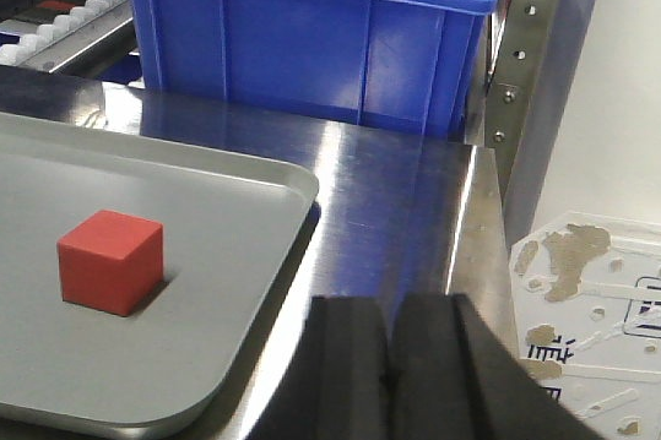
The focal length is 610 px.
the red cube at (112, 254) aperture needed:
5.2 cm.
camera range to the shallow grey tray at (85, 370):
27.1 cm.
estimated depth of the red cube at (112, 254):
28.3 cm.
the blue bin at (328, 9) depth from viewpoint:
53.0 cm.
